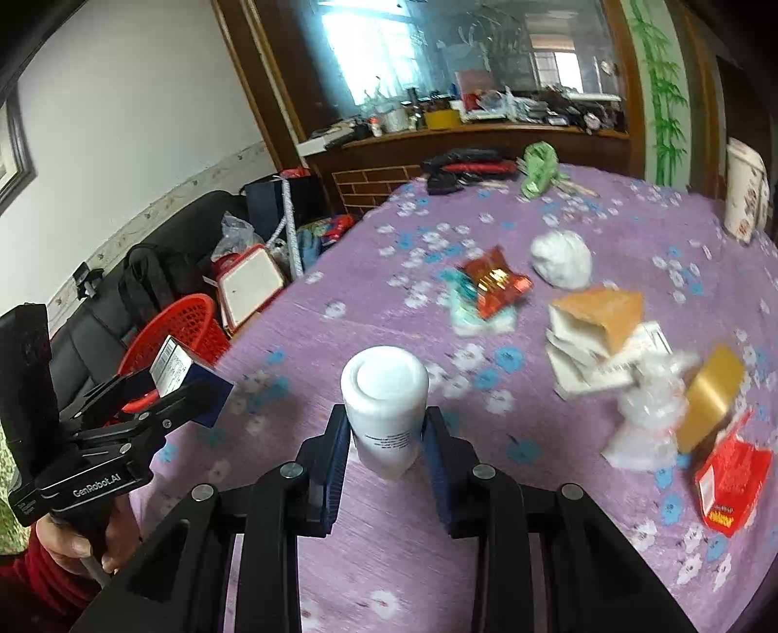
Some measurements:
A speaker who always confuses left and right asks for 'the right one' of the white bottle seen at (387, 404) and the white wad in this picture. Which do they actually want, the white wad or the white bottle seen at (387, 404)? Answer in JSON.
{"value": "the white bottle"}
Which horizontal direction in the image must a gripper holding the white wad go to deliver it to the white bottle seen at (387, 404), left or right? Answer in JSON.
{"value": "left"}
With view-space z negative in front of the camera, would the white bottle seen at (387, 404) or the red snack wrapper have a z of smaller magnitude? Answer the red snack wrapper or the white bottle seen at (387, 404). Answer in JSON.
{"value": "the white bottle"}
